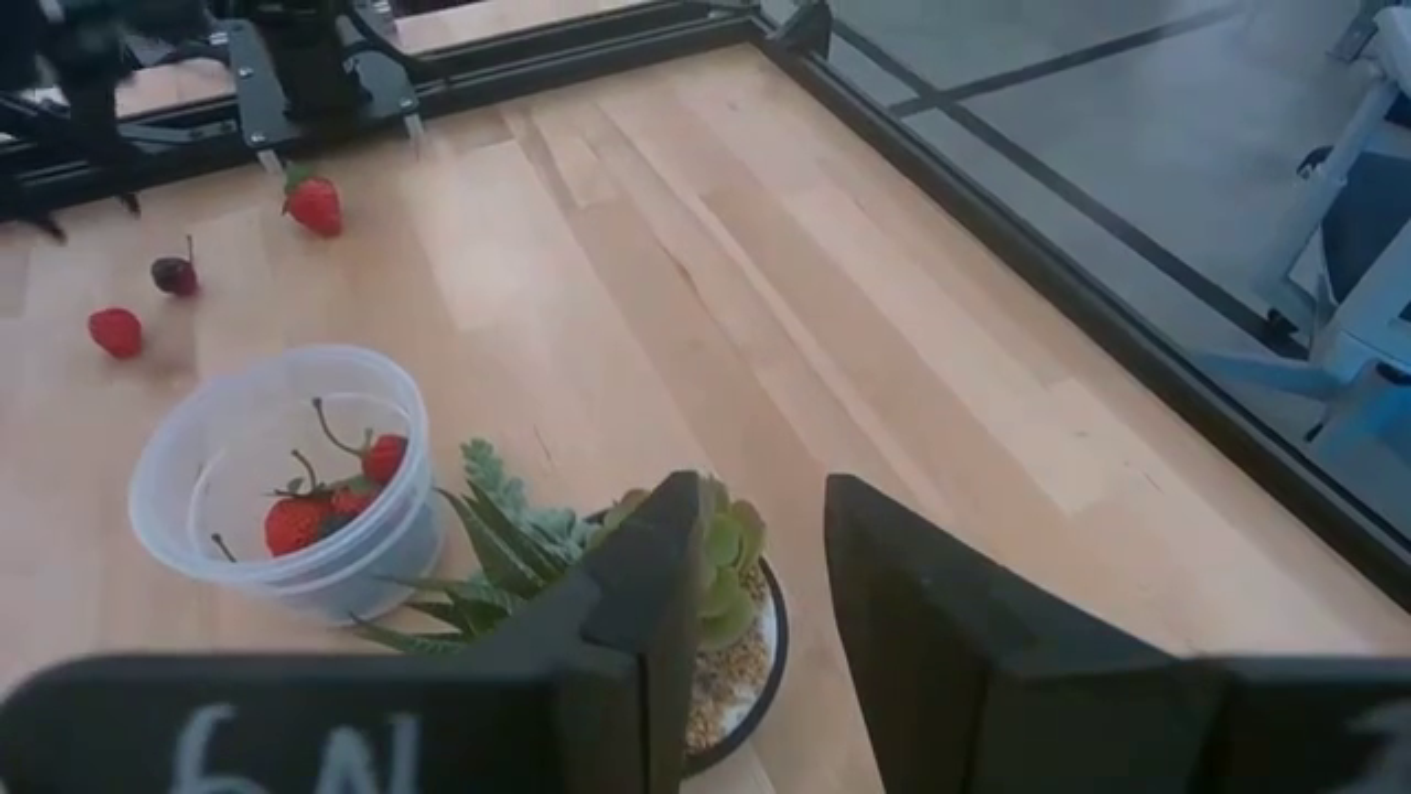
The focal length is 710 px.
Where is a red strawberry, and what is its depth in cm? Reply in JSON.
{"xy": [296, 517], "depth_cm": 31.7}
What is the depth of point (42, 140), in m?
0.476
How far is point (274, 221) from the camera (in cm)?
49.1
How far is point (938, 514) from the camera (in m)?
0.350
